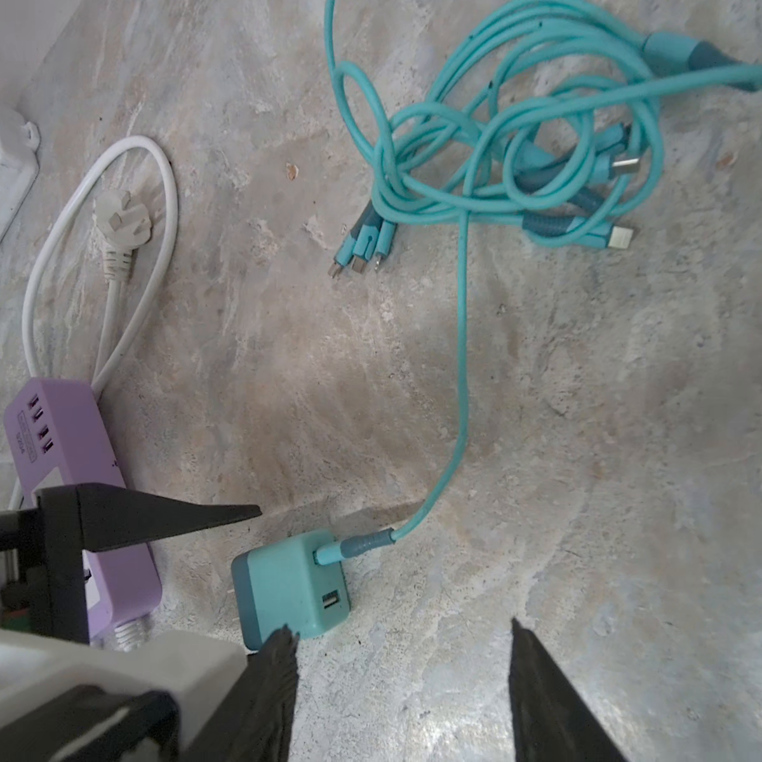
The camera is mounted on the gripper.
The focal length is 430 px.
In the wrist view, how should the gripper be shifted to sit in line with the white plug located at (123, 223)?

Relative to where the gripper currently aims, the white plug located at (123, 223) lies 18.3 cm left and 6.3 cm up.

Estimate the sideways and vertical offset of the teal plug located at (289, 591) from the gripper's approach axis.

The sideways and vertical offset from the gripper's axis to the teal plug located at (289, 591) is 4.7 cm left and 6.3 cm down.

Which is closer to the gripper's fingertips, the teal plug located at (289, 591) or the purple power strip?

Measured against the teal plug located at (289, 591) and the purple power strip, the gripper tips sit closer to the teal plug.

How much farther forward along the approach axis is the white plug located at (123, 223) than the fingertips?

Along the tool axis, the white plug located at (123, 223) sits beyond the tool tip by 25.2 cm.

